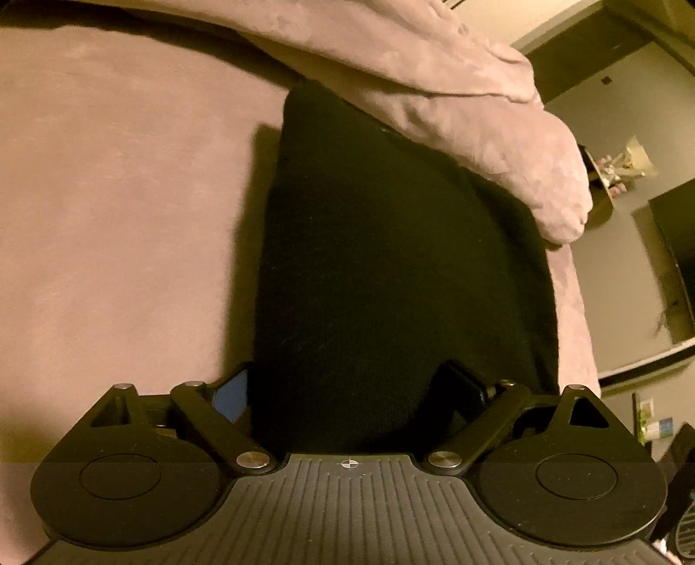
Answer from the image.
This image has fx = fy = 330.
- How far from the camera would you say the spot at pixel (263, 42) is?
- Approx. 23.6 centimeters.
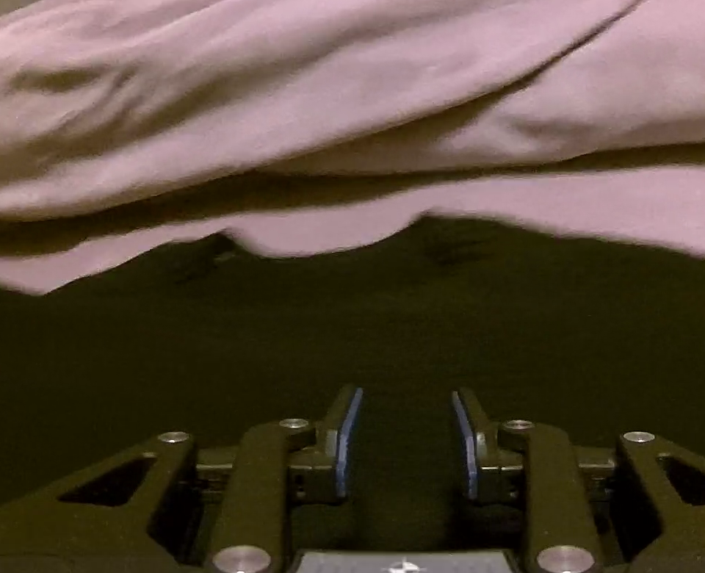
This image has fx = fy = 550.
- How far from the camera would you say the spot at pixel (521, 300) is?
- Approx. 24.8 centimeters.
